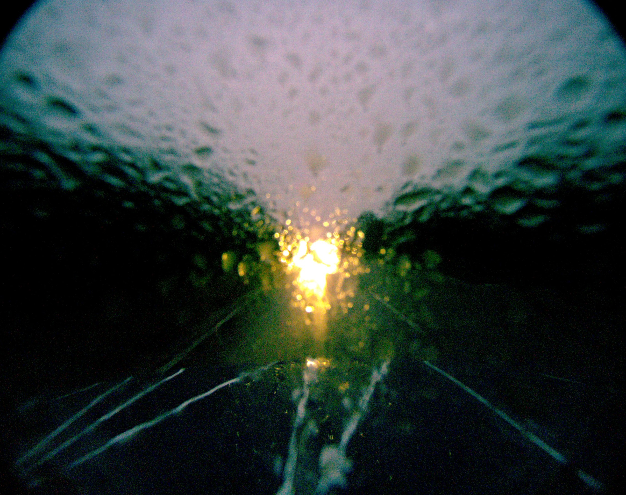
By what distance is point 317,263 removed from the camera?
25351 millimetres

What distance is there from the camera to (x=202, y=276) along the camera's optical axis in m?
15.1

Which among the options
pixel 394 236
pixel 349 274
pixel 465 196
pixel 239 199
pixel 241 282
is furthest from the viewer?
pixel 239 199

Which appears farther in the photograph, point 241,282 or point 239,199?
point 239,199

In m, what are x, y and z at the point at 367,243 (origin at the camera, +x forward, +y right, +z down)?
(44.14, 10.66, -1.35)

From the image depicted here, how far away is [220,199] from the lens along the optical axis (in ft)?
77.9

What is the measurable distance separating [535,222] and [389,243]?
19089mm

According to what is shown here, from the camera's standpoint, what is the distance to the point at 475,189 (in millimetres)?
17211

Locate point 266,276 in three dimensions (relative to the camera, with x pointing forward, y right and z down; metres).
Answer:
(12.16, -2.67, 1.48)

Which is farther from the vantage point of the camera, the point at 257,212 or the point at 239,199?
the point at 257,212

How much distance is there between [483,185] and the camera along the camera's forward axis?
1723 centimetres

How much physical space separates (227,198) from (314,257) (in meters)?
11.9

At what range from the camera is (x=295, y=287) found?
929 centimetres

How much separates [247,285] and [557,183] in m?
16.2

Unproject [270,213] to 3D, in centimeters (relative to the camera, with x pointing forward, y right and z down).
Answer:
(4329, -868, -713)

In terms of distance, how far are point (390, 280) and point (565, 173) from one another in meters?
9.30

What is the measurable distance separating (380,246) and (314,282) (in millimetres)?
26048

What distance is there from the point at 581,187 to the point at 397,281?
8.72 m

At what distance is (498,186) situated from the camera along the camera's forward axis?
1673cm

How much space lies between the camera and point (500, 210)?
1342 cm

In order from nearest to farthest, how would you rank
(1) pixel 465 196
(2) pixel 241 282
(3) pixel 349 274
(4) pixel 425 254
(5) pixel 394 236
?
1. (2) pixel 241 282
2. (3) pixel 349 274
3. (1) pixel 465 196
4. (4) pixel 425 254
5. (5) pixel 394 236

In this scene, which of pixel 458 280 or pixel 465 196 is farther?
pixel 465 196

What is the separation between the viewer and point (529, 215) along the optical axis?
413 inches
